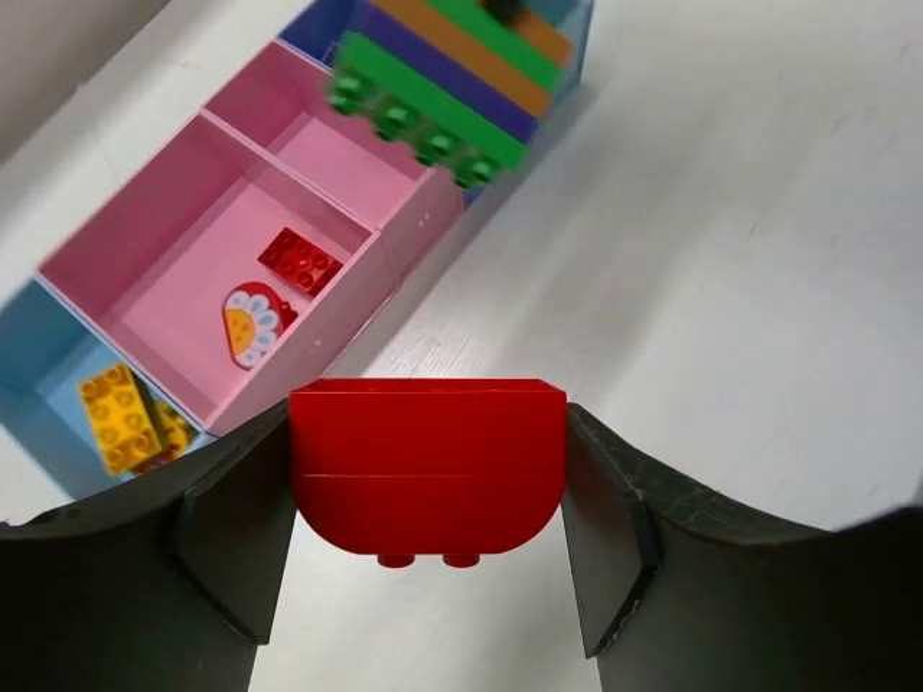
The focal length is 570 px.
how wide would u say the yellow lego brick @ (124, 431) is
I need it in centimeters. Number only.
3.5

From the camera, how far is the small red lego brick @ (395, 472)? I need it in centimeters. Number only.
13.0

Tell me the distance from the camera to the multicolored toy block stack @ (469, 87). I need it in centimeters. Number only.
17.3

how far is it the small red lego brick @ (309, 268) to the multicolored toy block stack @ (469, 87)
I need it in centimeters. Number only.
24.1

